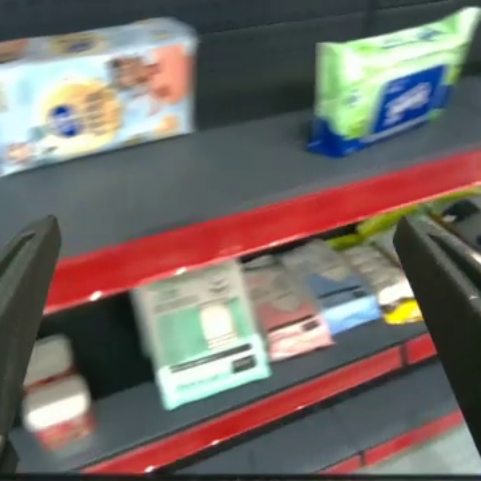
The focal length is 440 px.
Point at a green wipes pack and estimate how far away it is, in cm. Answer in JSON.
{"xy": [386, 74], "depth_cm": 40.9}
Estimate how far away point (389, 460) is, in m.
1.12
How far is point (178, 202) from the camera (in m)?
0.41
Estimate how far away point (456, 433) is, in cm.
117.0
